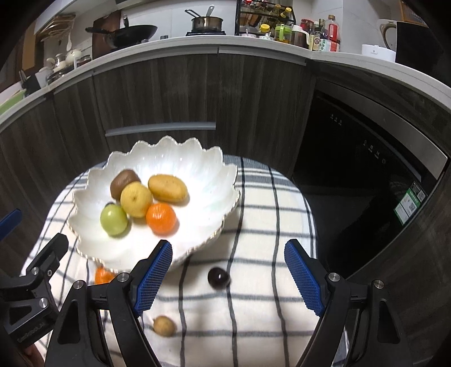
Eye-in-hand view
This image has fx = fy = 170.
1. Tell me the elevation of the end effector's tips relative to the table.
roughly 11.2 centimetres
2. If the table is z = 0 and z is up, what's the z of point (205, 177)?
roughly 2.8 centimetres
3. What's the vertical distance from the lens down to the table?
roughly 22.8 centimetres
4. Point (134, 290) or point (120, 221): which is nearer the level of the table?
point (120, 221)
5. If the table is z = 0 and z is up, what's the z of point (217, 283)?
roughly 1.7 centimetres
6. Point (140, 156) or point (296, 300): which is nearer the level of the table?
point (296, 300)
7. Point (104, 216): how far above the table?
roughly 4.8 centimetres
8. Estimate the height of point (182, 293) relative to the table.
roughly 0.0 centimetres
